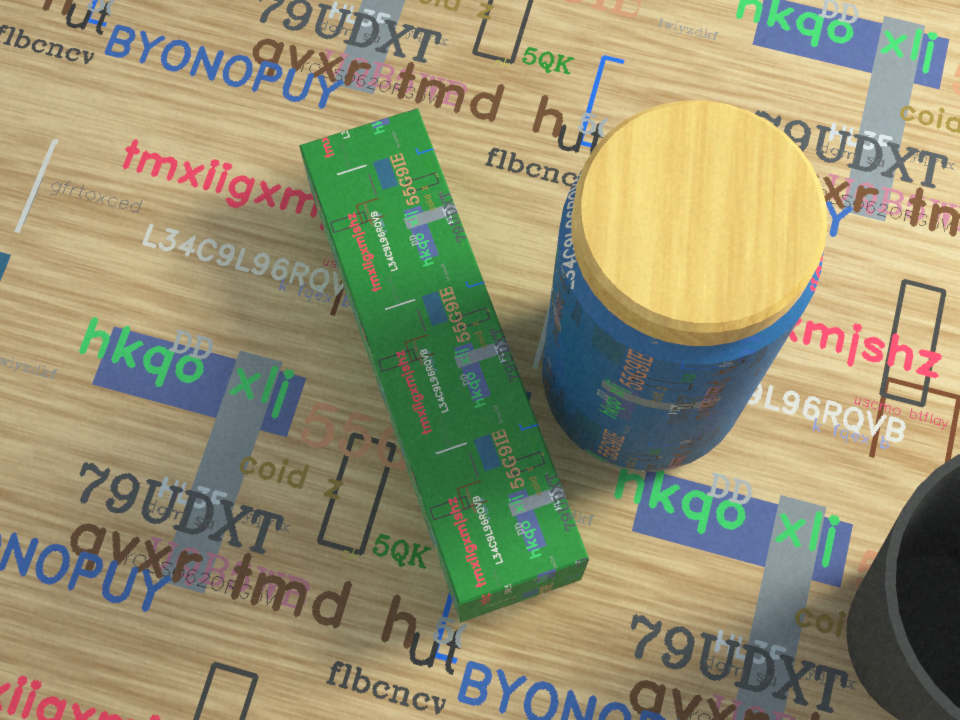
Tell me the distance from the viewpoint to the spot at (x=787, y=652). I'd estimate 50.1 cm.
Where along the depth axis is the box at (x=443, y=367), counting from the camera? Depth: 49.0 cm.
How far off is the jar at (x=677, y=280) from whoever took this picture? The jar at (x=677, y=280) sits about 38.4 cm away.
